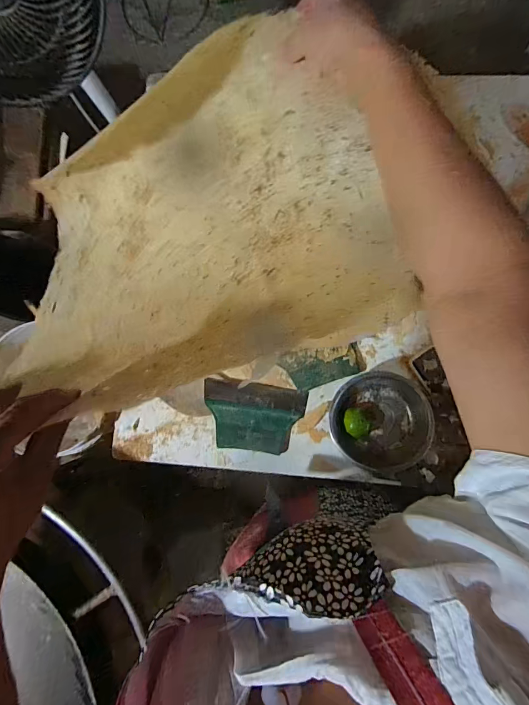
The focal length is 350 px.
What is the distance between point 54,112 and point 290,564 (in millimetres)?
1241

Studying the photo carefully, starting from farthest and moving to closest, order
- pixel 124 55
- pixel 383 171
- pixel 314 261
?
pixel 124 55
pixel 314 261
pixel 383 171

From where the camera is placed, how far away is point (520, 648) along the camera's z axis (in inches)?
6.23

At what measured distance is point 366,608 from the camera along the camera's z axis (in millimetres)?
216

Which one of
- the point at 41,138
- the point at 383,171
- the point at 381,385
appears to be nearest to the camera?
the point at 383,171

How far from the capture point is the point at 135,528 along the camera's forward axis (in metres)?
0.951

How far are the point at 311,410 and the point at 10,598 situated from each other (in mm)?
545

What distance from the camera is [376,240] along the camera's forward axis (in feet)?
1.204

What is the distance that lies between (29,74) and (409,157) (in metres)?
0.569

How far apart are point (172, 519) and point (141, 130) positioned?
98.4 centimetres

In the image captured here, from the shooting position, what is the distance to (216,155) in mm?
447

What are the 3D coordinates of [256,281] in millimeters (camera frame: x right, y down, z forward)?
(-10, -85, 422)

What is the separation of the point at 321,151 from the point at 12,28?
464 millimetres

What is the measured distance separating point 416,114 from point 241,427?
1.771 ft

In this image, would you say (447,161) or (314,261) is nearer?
(447,161)

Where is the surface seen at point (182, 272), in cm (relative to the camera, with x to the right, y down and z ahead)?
(-11.4, -11.2, 49.4)

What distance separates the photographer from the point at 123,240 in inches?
22.18

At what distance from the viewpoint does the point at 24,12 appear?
0.473 meters

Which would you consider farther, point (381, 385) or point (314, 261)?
point (381, 385)

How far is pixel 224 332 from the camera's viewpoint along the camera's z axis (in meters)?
0.364

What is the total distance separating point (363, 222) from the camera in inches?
14.81

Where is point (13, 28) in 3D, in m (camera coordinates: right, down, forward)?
(-0.337, -0.435, 0.476)

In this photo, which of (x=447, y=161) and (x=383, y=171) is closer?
(x=447, y=161)
